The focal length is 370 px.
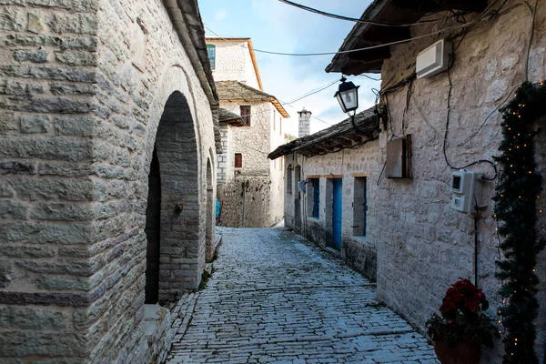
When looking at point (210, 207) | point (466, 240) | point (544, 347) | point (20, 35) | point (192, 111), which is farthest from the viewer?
point (210, 207)

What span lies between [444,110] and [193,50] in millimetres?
3122

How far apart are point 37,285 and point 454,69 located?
405cm

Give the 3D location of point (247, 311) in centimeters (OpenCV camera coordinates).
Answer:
(-36, 187, 532)

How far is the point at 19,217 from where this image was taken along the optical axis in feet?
7.17

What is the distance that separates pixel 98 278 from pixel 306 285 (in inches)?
193

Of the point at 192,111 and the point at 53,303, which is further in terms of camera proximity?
the point at 192,111

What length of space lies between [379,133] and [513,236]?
3.21m

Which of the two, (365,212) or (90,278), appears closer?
(90,278)

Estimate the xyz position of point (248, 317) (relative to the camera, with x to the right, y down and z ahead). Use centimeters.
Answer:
(-33, 187, 510)

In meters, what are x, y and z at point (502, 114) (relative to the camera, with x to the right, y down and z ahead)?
(1.89, -0.56, 3.03)

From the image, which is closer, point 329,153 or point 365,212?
point 365,212

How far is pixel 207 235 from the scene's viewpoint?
8297 millimetres

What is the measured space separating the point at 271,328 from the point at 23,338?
121 inches

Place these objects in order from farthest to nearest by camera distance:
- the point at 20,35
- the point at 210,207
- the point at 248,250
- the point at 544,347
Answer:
the point at 248,250 > the point at 210,207 > the point at 544,347 > the point at 20,35

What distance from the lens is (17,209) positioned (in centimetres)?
219

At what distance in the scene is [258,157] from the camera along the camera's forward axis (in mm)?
21594

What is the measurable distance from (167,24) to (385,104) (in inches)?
128

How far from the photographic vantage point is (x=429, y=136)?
4246mm

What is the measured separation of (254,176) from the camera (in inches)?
835

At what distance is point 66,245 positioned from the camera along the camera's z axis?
7.18ft

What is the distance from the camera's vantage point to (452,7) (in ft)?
11.0

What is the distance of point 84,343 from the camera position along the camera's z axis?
2.17 m
